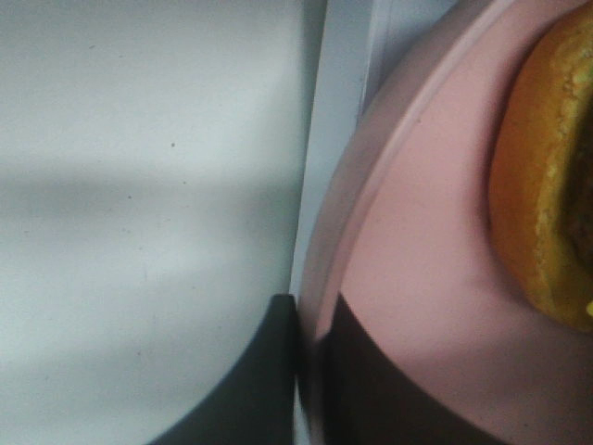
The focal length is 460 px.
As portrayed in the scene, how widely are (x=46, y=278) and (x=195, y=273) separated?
5.4 centimetres

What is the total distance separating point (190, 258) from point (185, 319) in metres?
0.03

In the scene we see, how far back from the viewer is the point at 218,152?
0.19 m

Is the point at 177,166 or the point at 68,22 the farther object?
the point at 177,166

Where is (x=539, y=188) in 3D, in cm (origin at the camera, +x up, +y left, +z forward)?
(0.4, -6.1, 11.8)

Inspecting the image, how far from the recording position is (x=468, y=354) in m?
0.14

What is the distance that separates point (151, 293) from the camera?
0.18 metres

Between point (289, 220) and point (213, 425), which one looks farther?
point (289, 220)

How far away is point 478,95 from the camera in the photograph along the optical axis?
11.9 centimetres

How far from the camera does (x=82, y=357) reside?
0.566 feet

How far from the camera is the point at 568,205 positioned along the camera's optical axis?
120 mm

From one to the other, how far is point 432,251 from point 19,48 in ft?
0.46

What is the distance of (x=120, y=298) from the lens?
17.6cm

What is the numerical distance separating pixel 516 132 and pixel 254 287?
0.423 feet

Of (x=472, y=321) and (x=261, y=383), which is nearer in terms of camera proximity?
(x=261, y=383)

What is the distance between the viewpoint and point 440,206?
0.13m

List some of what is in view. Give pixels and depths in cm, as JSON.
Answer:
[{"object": "golden-brown bun", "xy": [547, 185], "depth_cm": 11.7}]

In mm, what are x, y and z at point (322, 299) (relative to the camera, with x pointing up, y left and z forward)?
(-19, -5, 92)
